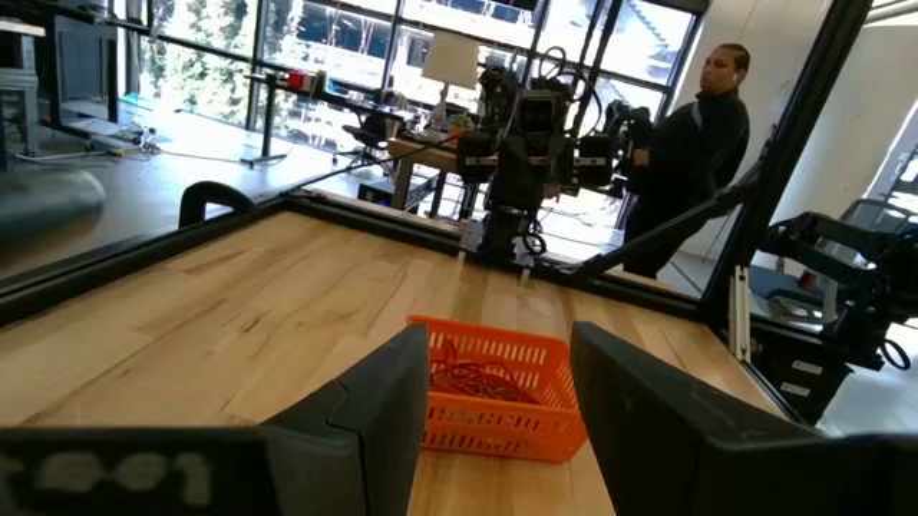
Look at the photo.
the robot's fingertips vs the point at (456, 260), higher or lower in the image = lower
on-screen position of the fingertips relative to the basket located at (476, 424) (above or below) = above
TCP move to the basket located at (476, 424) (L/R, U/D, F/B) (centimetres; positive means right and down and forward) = (0.0, 16.7, 17.6)
